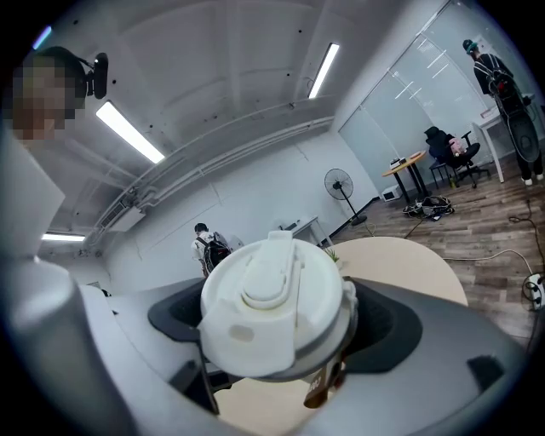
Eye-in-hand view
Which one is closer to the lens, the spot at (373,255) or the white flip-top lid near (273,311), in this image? The white flip-top lid near (273,311)
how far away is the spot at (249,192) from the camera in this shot Around 278 centimetres
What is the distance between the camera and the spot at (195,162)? Around 244 centimetres
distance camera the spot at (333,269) Around 8 centimetres
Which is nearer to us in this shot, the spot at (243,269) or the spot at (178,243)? The spot at (243,269)
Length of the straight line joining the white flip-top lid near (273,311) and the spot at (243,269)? Around 4 centimetres
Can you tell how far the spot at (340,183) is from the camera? Around 275 centimetres
